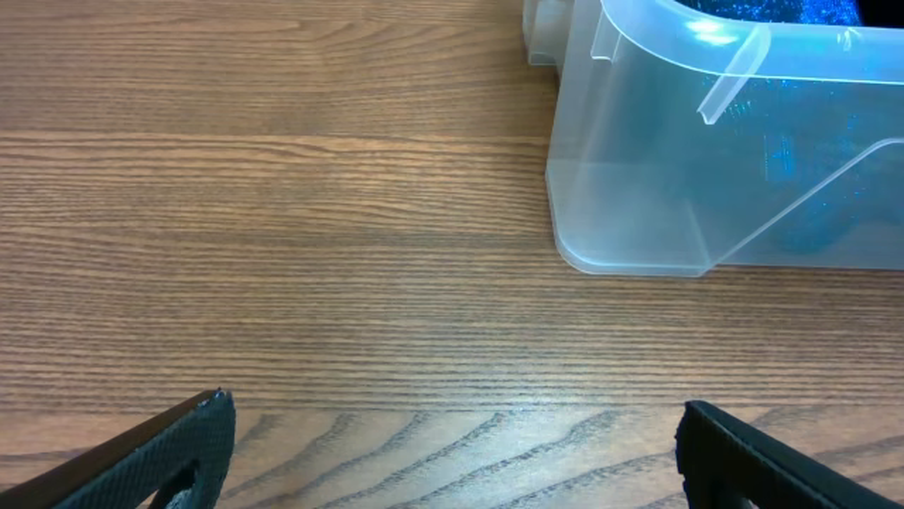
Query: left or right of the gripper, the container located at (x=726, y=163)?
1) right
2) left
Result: 1)
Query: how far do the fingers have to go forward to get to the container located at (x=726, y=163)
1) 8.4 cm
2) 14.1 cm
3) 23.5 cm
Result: 1)
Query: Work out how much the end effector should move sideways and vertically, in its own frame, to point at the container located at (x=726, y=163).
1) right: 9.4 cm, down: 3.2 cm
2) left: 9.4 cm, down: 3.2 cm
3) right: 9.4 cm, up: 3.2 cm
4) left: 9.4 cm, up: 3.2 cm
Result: 3)
